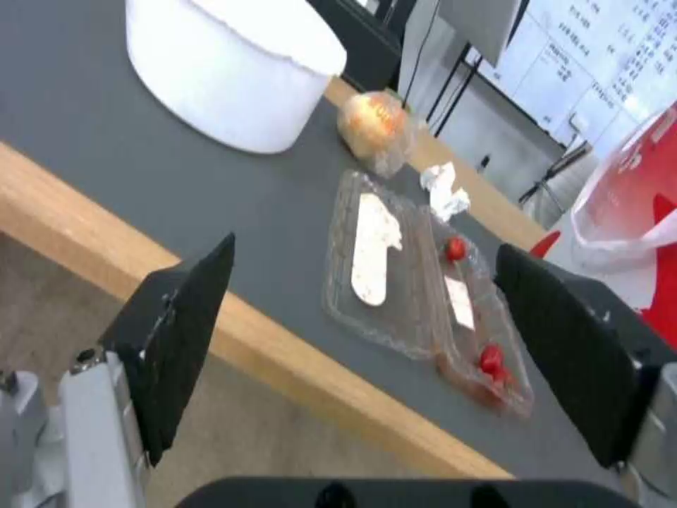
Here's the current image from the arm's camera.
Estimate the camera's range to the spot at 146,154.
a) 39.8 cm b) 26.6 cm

b

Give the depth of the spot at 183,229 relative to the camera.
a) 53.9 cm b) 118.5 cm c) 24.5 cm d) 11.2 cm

c

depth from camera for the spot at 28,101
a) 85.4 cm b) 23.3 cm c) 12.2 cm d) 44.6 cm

b

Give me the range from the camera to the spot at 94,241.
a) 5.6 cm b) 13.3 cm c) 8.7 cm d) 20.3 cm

d

